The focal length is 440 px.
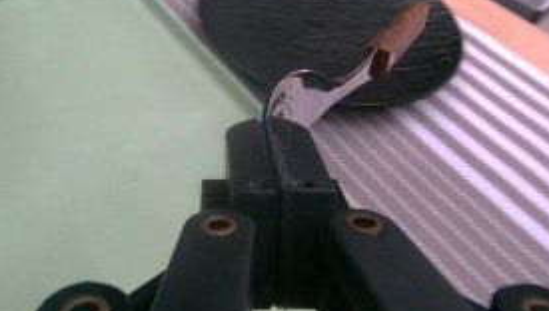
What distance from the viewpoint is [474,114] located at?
0.330 meters

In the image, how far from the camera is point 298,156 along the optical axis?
0.098 meters

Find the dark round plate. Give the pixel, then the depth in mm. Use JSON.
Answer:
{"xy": [320, 12], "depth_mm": 363}

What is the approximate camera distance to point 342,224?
0.251 ft

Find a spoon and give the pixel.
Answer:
[304, 98]

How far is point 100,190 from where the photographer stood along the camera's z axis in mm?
236

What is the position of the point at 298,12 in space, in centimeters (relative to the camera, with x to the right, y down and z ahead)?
(1.9, -11.9, 35.9)

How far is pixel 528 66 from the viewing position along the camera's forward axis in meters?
0.382

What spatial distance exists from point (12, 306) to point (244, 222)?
0.576 feet

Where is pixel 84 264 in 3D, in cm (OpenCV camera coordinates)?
(-9.5, 5.5, 21.1)

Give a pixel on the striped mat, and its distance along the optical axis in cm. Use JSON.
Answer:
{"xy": [500, 162], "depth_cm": 30.5}

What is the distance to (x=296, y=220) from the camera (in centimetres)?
8.3

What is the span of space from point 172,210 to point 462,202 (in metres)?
0.174

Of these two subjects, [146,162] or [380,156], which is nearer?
[146,162]

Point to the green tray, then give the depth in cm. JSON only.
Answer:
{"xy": [0, 122], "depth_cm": 25.1}

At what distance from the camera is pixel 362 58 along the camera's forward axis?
33.4 cm

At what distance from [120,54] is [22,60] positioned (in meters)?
0.068

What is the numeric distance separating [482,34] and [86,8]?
34.0cm

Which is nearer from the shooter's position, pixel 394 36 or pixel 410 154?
pixel 394 36

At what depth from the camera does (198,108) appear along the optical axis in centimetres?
28.3

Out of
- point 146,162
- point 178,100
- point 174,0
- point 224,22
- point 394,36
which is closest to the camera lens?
point 394,36
